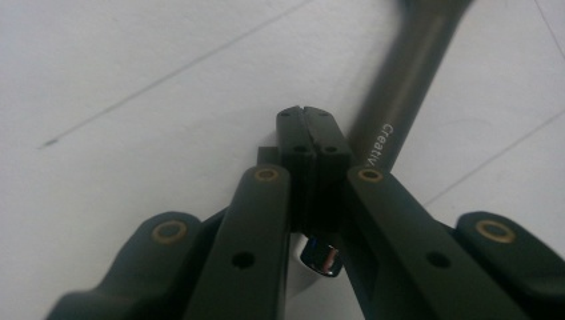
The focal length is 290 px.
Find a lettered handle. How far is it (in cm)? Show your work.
Position in the image: (401, 87)
Edge pixels: (382, 66), (428, 88)
Size in pixels = √((428 - 382)² + (88 - 66)²) = 51 px
Actual size ≈ 1.9 cm
Distance from the camera = focal length × actual size / size in pixels = 290 × 1.9 / 51 = 10.8 cm
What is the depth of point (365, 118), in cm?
10.7
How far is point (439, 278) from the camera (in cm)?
5.0
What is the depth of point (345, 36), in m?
0.113
